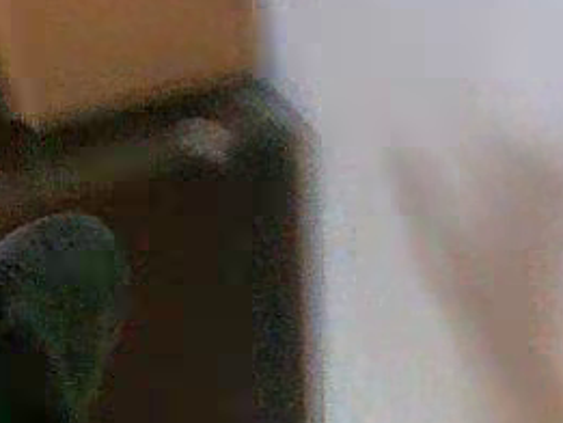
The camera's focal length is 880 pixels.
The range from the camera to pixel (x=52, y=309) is 3 inches.
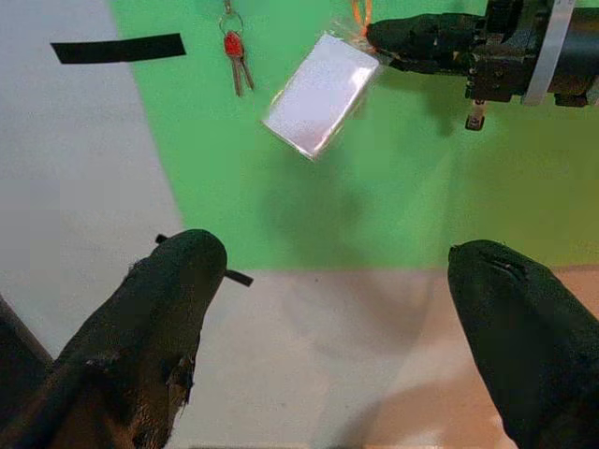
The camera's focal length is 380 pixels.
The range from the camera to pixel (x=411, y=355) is 21 inches.
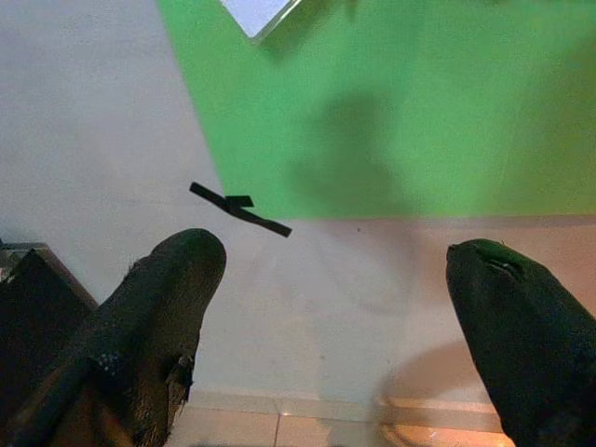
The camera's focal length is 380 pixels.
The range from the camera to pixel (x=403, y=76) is 12 inches.
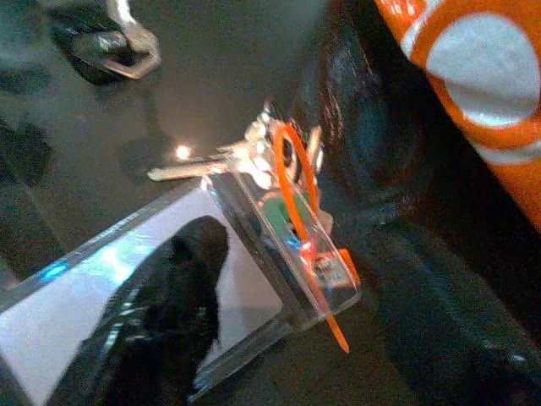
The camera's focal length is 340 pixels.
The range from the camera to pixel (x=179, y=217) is 5 inches.
